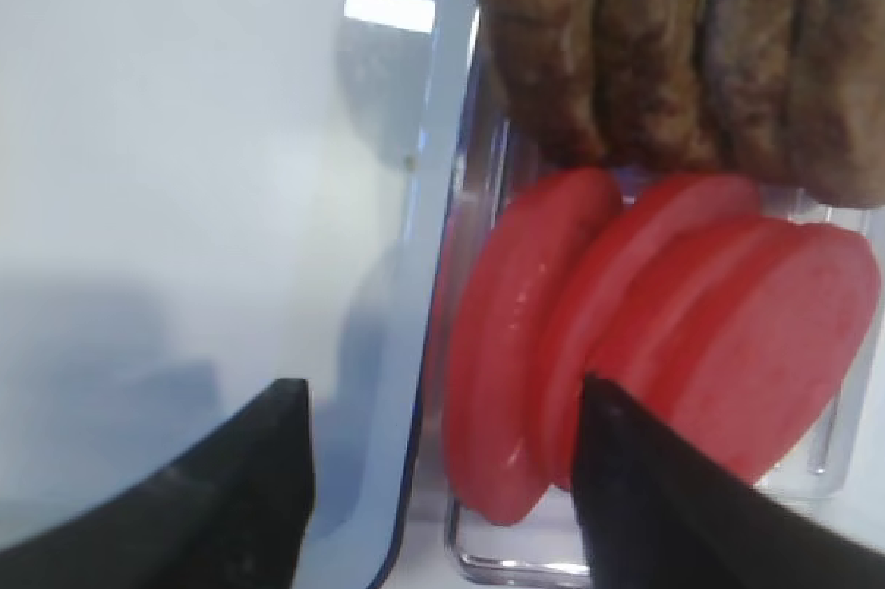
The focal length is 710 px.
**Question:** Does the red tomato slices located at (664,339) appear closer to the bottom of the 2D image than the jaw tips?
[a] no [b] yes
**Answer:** a

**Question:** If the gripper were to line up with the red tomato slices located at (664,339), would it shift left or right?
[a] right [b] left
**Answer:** a

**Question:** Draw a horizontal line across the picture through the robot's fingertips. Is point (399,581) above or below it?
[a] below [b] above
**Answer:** a

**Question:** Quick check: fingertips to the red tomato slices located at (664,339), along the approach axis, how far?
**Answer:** 0.030 meters

